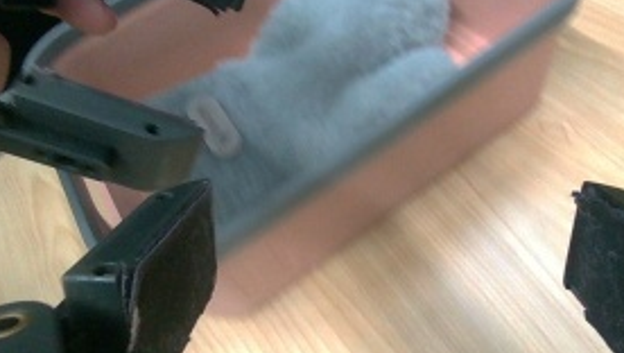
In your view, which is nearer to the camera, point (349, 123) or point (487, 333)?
point (487, 333)

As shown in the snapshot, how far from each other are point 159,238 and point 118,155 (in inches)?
1.72

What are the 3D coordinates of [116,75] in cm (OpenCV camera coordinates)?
(-11.9, -6.1, 30.8)

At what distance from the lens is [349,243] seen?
275 millimetres

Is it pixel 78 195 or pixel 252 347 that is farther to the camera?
pixel 252 347

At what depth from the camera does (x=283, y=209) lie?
0.202m

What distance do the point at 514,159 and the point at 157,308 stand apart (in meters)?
0.255

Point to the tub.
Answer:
(430, 132)

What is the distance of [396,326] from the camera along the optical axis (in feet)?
0.802

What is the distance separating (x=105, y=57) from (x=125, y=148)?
0.720 feet

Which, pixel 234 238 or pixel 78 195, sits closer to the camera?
pixel 234 238

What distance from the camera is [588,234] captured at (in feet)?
0.271

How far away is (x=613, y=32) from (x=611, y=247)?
0.985 ft

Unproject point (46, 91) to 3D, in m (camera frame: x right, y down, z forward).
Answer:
(-0.055, -0.018, 0.106)

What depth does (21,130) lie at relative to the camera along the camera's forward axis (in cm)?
10.8

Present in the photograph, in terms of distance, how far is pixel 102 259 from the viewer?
6.5 cm

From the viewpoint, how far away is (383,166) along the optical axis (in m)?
0.237

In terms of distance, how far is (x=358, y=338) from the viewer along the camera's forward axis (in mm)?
246
